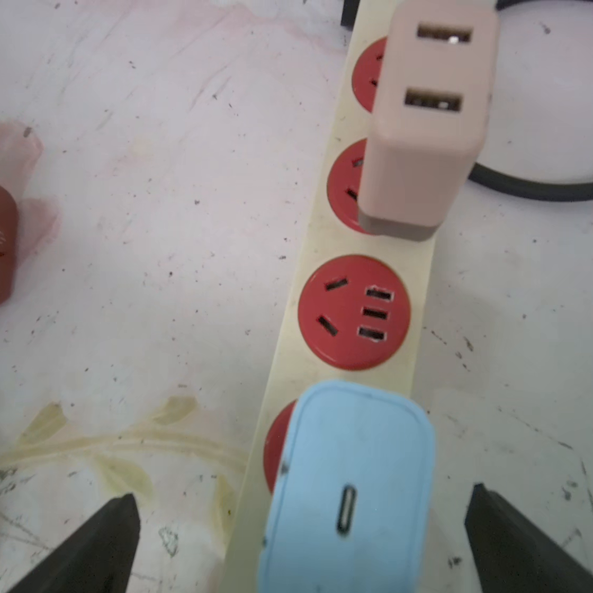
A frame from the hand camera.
In the gripper's forward direction, the gap from the tips to the red cube socket near x=354, y=298 measures 44 millimetres.
To be aimed dead at the red cube socket near x=354, y=298, I should move in my camera view up.
Measured against the claw, the red cube socket near x=354, y=298 lies right.
